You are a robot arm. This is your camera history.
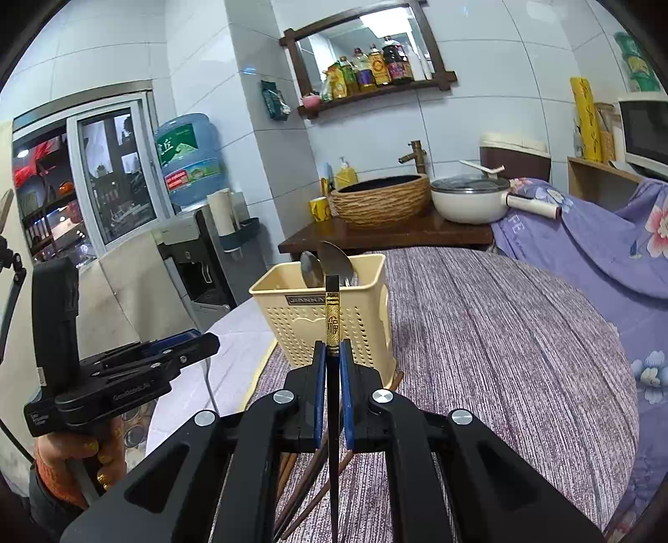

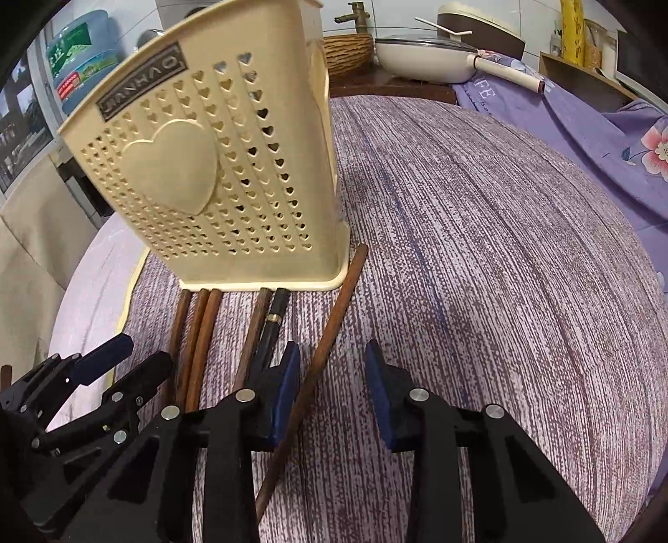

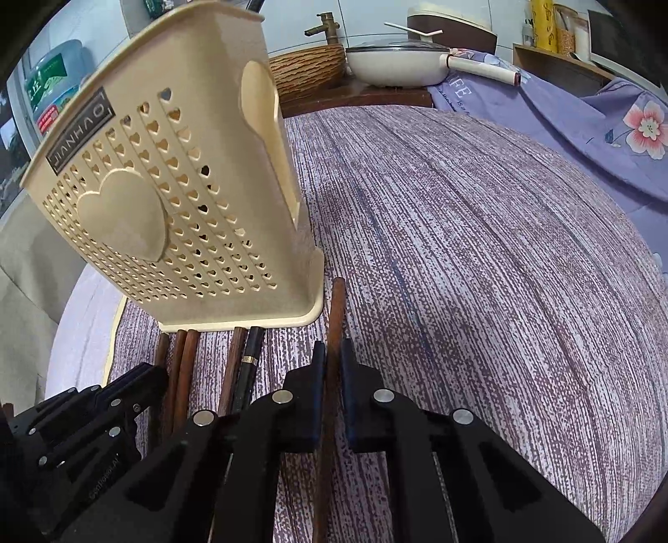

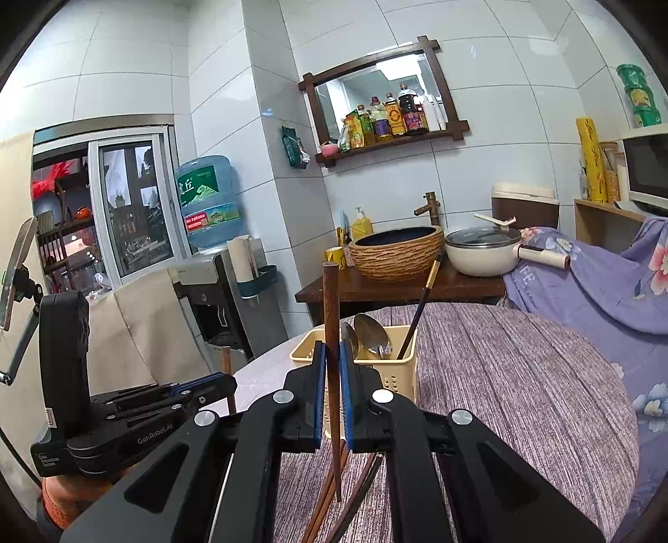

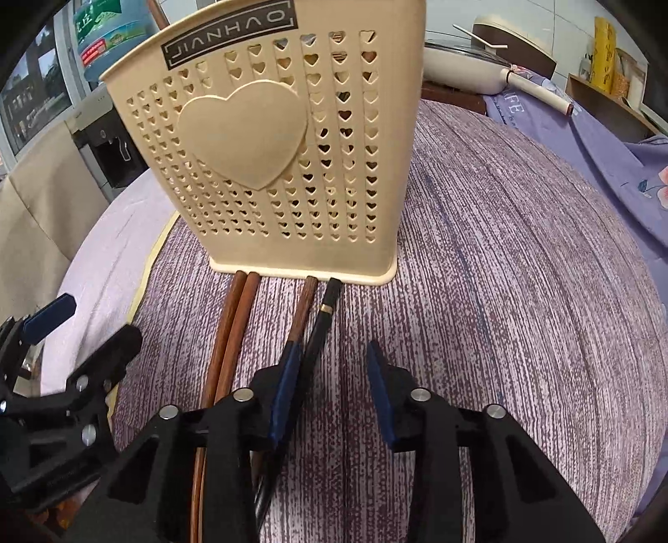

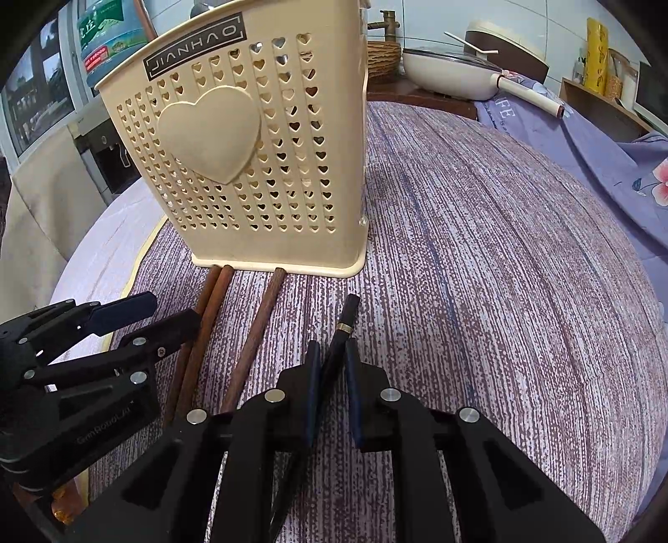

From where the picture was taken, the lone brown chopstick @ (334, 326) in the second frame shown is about 139 mm away.
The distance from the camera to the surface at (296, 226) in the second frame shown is 119 mm.
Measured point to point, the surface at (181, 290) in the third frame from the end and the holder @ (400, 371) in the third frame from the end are 1128 mm apart.
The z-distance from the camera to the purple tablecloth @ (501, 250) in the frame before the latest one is 161 mm.
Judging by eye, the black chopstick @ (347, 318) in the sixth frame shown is 137 mm from the camera.
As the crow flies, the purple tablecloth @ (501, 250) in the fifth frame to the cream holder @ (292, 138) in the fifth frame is 162 mm.
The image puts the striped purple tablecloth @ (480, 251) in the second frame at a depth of 157 mm.
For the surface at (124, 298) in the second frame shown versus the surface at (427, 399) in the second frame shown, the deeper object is the surface at (124, 298) in the second frame shown.
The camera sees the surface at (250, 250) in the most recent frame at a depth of 157 mm.
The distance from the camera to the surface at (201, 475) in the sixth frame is 45 mm.
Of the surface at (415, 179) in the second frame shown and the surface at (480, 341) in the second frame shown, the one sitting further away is the surface at (415, 179) in the second frame shown.
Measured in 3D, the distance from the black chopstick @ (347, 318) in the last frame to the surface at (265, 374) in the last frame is 53 mm.
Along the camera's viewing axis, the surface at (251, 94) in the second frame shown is 64 mm out.
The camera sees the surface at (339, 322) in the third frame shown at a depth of 138 mm.
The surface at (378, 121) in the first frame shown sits 1008 mm from the camera.
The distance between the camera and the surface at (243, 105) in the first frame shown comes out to 807 mm.
